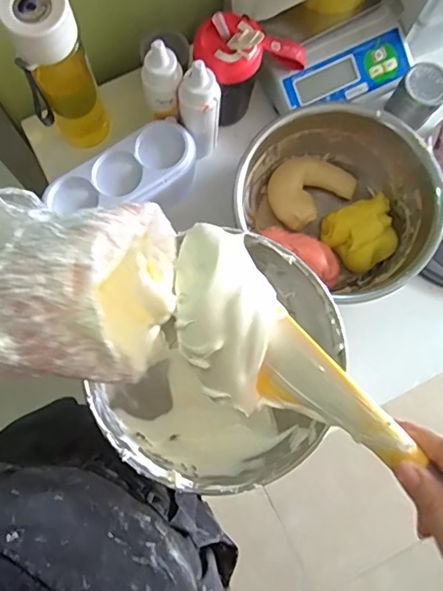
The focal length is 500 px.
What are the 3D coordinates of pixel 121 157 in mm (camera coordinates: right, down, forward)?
(-131, -180, 639)

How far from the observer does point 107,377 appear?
33.1 cm

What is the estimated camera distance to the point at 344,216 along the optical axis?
68.6cm

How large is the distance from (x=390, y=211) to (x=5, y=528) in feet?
1.981

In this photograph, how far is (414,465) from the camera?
12.01 inches

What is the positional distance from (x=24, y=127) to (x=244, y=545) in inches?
47.86

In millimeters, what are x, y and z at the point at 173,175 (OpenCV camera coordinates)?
(-62, -155, 635)

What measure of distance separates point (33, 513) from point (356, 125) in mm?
575

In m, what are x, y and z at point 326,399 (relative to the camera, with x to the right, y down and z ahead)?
(0.068, 0.067, 0.327)

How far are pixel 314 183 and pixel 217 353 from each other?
0.458 metres

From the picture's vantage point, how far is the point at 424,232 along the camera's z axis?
0.626m

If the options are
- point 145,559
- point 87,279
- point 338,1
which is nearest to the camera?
point 87,279

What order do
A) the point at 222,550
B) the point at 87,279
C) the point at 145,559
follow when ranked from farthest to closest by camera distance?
the point at 222,550
the point at 145,559
the point at 87,279

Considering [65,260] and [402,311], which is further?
[402,311]

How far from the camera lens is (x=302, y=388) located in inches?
13.10

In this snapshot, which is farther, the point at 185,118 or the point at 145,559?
the point at 185,118

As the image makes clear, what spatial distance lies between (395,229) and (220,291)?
469mm

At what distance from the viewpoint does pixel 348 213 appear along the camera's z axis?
0.685m

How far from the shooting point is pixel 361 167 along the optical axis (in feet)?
2.370

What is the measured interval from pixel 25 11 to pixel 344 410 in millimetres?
490

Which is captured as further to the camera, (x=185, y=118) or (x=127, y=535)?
(x=185, y=118)

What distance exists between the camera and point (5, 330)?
30.5 centimetres

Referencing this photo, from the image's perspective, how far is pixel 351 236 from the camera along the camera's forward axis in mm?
679
